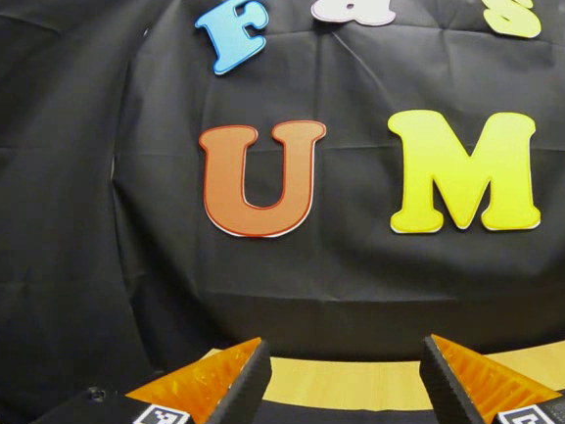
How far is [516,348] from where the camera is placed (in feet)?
1.735

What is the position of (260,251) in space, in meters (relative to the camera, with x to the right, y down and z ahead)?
(-0.047, 0.093, 0.656)

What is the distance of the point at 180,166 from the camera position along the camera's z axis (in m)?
0.697

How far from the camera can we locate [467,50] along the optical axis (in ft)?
1.787

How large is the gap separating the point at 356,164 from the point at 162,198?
45.4 centimetres

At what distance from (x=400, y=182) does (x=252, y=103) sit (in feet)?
1.234

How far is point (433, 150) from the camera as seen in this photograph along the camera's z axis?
0.568m

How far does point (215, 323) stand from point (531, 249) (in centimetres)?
74.3

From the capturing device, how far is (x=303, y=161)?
634 mm

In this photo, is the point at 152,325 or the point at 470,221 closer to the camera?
the point at 470,221

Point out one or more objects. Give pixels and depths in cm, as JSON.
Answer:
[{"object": "table", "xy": [347, 383], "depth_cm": 50.8}]

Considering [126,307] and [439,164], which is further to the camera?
[126,307]

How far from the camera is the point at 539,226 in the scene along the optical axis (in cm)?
50.5

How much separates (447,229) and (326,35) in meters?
0.566

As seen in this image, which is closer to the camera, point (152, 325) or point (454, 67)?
point (454, 67)

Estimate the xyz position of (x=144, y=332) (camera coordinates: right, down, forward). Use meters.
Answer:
(-0.393, 0.357, 0.740)

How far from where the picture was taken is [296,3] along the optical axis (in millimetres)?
633

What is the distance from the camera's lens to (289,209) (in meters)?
0.642
